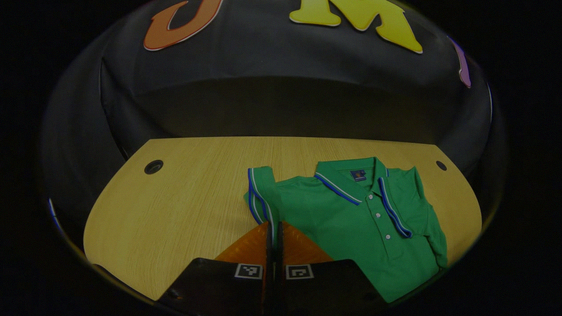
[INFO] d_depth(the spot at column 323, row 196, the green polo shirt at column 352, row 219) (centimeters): 4.3
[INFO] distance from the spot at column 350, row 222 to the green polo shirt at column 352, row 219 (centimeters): 0.6
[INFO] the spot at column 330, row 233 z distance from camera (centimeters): 17.0
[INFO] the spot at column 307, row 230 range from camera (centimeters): 17.7
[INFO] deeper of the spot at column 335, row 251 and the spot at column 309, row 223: spot at column 309, row 223
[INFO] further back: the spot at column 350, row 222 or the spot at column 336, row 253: spot at column 350, row 222
